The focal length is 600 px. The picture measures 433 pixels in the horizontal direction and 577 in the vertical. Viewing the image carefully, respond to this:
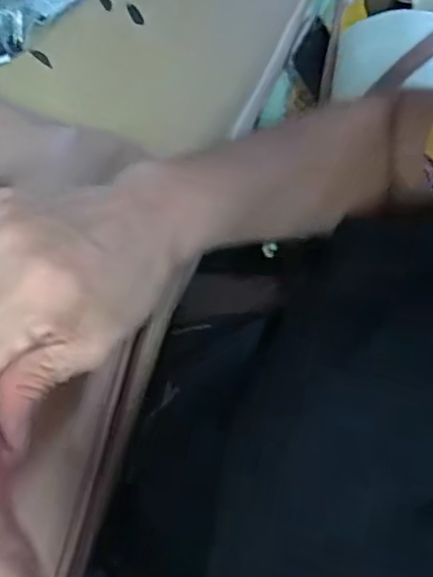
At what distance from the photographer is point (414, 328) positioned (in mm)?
262

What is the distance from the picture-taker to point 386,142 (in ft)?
1.18

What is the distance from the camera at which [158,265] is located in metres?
0.25

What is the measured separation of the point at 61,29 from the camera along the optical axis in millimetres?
516

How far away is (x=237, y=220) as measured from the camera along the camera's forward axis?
0.29 metres

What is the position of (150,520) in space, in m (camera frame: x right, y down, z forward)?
(-0.047, 0.153, 0.424)

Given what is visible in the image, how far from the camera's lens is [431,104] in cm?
37.3

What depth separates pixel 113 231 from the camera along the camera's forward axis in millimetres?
239

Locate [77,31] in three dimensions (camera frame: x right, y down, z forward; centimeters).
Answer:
(-13.0, -24.2, 52.2)

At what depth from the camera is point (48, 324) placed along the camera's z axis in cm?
21.3

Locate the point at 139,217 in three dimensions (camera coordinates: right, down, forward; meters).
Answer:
(-0.034, -0.031, 0.251)

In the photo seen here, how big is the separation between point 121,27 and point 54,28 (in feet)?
0.21

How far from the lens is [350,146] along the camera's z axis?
1.164ft
